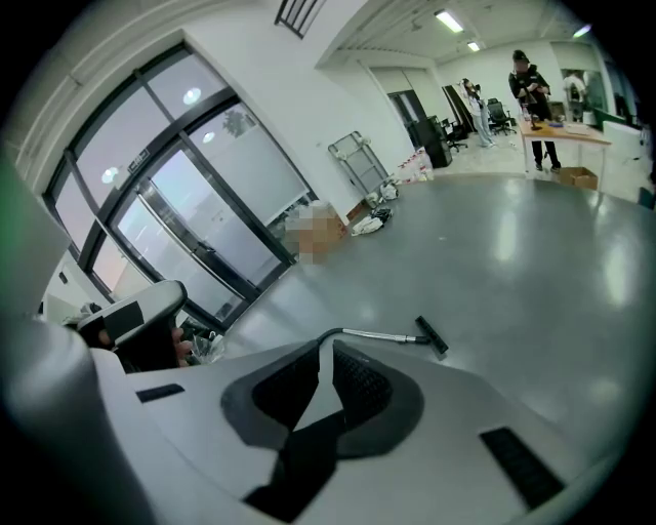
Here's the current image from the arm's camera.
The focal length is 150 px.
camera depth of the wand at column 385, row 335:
82 centimeters
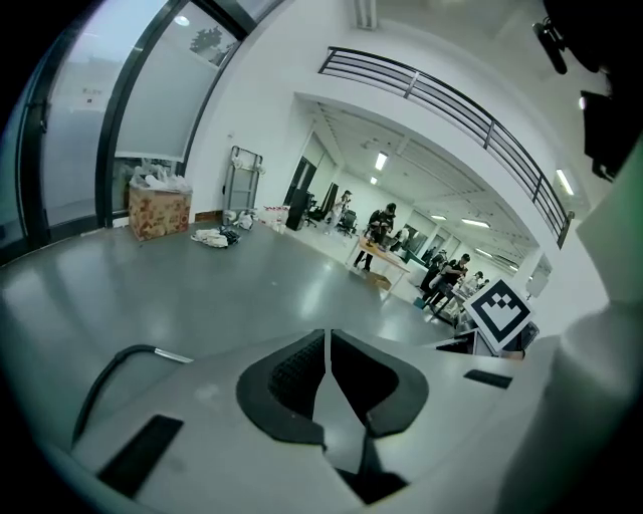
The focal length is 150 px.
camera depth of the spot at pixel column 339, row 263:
262 centimeters
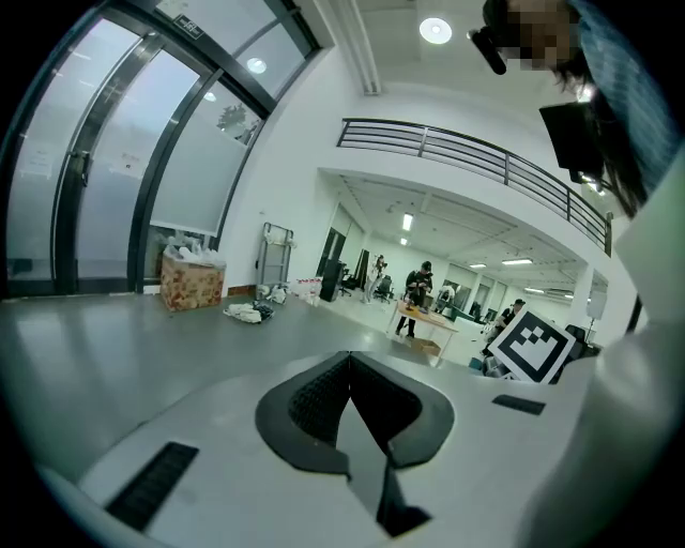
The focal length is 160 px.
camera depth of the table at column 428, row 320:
224 centimeters
